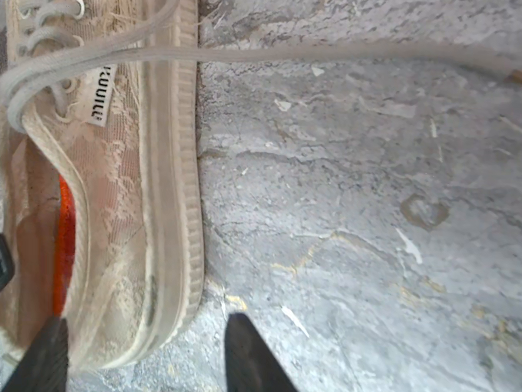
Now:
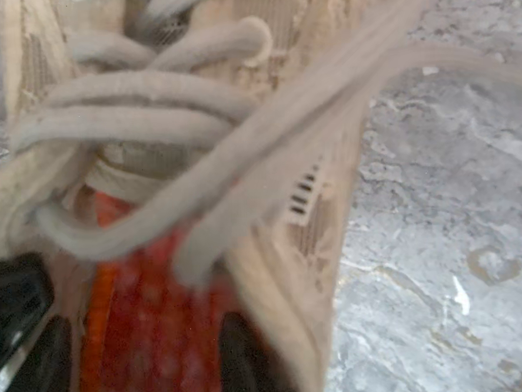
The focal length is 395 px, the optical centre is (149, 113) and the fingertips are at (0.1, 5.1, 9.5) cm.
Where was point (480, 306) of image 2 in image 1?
[429, 253]
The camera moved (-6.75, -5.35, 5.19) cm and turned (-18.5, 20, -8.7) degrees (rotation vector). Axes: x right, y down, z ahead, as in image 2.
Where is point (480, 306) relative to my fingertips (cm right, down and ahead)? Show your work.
In image 1: (429, 253)
Lens distortion: small
Without the rotation = (429, 253) rotated by (18.5, -20, 8.7) degrees = (237, 132)
Parallax in x = 237 - 480 = -243 px
Pixels from centre = 237 - 149 = 88 px
Depth = (focal length * move right - pixels from centre * move ahead) / parallax = (395 * (-6.75) - 88 * 5.19) / (-243) = (-2666.25 - 456.72) / (-243) = -3122.97 / (-243) = 12.9 cm
Right of the camera ~ 10.9 cm
Down from the camera ~ 5.9 cm
Offset = (right, down, depth) - fingertips = (10.9, 5.9, 12.9) - (0.1, 5.1, 9.5) = (10.8, 0.8, 3.4) cm
Between the fingers? no
